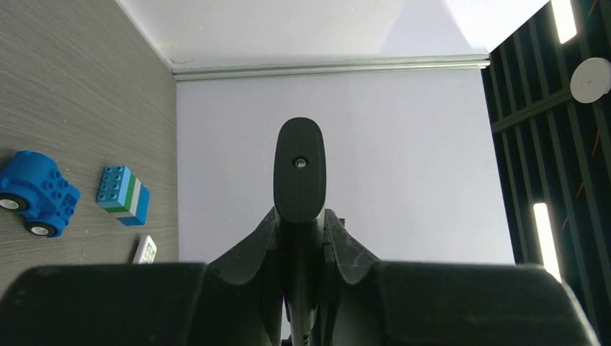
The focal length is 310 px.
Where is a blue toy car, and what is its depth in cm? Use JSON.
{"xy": [32, 191], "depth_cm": 31.1}
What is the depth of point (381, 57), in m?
0.916
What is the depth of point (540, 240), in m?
2.141
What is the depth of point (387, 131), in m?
0.913
